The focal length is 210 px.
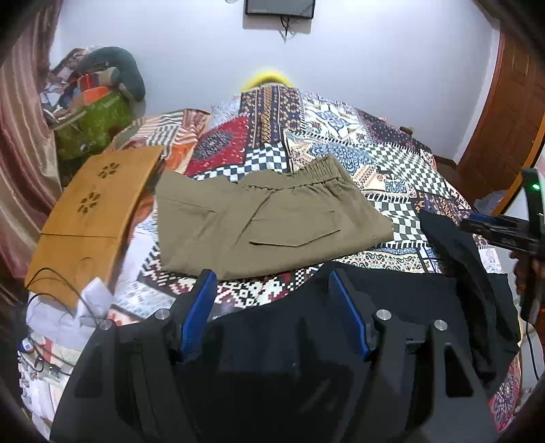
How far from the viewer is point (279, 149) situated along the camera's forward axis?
42.3 cm

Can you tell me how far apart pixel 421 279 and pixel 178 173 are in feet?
1.260

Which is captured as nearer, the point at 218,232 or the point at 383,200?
the point at 218,232

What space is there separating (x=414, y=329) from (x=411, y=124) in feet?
6.536

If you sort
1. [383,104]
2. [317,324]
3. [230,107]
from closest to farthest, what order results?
[317,324], [230,107], [383,104]

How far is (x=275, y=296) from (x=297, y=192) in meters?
0.164

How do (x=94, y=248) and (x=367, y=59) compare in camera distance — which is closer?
(x=94, y=248)

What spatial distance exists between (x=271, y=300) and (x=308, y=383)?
11.1cm

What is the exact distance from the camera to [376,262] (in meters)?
0.244

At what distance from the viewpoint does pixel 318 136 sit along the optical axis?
1.624 ft

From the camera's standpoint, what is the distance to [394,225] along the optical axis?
29.6 cm

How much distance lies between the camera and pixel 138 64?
89.2cm

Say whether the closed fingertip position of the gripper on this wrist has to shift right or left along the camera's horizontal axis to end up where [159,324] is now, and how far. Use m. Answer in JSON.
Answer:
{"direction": "left", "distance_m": 0.044}

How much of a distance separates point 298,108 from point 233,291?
1.674 ft

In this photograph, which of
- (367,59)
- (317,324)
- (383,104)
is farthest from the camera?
(383,104)

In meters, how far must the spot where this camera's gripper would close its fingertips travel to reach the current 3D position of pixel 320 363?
0.099

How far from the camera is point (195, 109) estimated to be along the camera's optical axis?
74.9 cm

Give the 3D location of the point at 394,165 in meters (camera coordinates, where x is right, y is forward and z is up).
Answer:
(0.276, 0.404, 0.124)

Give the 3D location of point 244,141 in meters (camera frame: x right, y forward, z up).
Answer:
(-0.066, 0.462, 0.182)

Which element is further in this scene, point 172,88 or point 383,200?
point 172,88

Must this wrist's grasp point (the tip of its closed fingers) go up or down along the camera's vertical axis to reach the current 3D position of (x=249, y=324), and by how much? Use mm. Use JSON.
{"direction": "down", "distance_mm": 65}

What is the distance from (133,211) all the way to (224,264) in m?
0.308

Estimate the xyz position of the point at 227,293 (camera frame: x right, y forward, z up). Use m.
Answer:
(-0.056, 0.241, -0.090)

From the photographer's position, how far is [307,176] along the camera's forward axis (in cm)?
34.3

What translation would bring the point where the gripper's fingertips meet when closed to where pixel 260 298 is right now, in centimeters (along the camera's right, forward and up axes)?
(-1.4, 10.5, -5.8)

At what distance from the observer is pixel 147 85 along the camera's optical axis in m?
1.038

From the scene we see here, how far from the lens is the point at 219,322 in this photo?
0.604 feet
